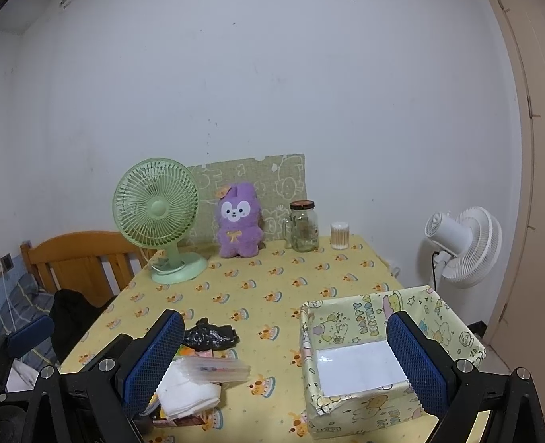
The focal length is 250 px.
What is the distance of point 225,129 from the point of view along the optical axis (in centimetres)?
72.2

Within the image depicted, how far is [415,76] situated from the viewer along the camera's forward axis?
0.647 m

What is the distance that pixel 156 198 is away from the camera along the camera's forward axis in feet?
1.639

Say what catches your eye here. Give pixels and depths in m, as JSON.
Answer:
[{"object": "white floor fan", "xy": [464, 244], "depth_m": 0.599}]

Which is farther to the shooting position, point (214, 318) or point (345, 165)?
point (345, 165)

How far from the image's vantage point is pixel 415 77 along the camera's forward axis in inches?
25.52

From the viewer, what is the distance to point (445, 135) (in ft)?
2.289

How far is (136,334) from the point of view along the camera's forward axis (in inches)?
15.41

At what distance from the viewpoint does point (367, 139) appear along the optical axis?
0.722 metres

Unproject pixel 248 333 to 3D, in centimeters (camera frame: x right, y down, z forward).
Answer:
(-4.3, 19.2, 39.1)

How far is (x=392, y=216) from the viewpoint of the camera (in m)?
0.787

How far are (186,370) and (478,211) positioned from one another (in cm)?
89.6

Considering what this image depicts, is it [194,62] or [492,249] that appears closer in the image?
[492,249]

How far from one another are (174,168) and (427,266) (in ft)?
3.130

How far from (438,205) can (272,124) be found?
665 millimetres

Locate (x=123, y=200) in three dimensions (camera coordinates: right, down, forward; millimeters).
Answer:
(-333, -54, 477)

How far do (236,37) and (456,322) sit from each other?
90.2cm

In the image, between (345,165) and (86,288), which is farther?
(86,288)
